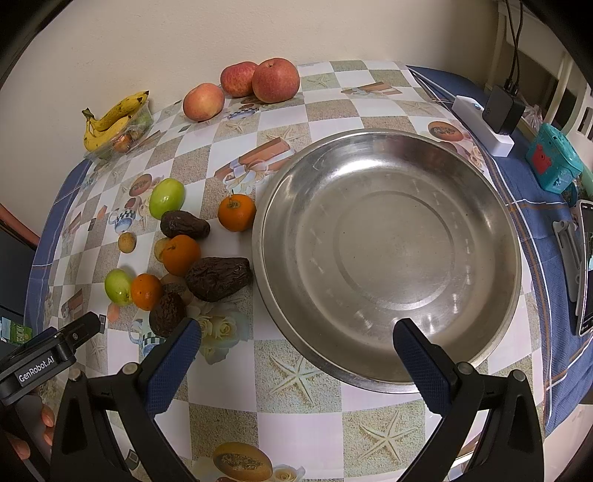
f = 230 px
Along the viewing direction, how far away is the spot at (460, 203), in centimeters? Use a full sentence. The spot at (460, 203) is at a depth of 18.1 cm.
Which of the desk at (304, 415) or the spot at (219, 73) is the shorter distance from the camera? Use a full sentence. In the depth comparison of the desk at (304, 415) and the spot at (219, 73), the closer one is the desk at (304, 415).
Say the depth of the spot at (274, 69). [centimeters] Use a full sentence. The estimated depth of the spot at (274, 69) from the camera is 25.0 cm.
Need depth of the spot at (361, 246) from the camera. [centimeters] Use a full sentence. The estimated depth of the spot at (361, 246) from the camera is 18.9 cm.
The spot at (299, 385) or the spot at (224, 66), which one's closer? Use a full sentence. The nearer to the camera, of the spot at (224, 66) and the spot at (299, 385), is the spot at (299, 385).
